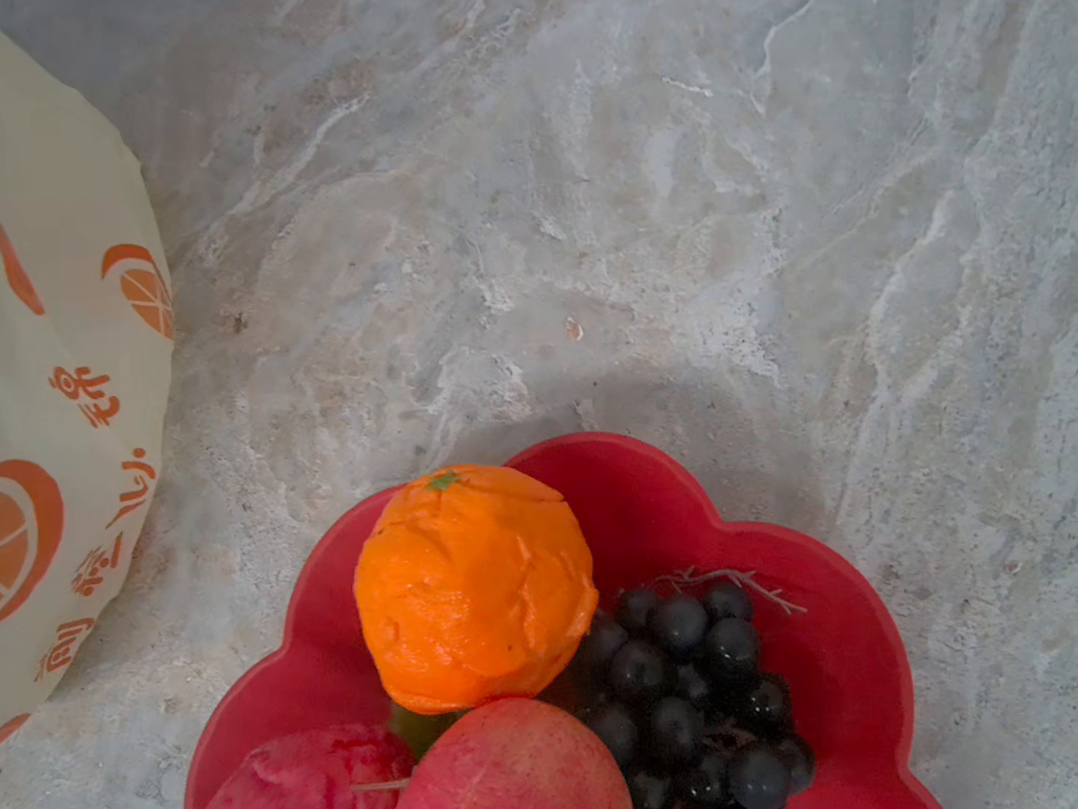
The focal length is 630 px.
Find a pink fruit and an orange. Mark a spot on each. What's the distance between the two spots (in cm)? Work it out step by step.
Pink fruit: at (517, 767), depth: about 14.9 cm
Orange: at (474, 591), depth: about 16.7 cm
Gap across the image: about 3.9 cm
Depth gap = 16.7 - 14.9 = 1.8 cm
Total distance = sqrt(gap across the image^2 + depth gap^2) = sqrt(3.9^2 + 1.8^2) = 4.3 cm
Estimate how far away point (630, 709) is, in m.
0.194
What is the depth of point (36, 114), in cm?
25.9
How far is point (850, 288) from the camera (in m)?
0.270
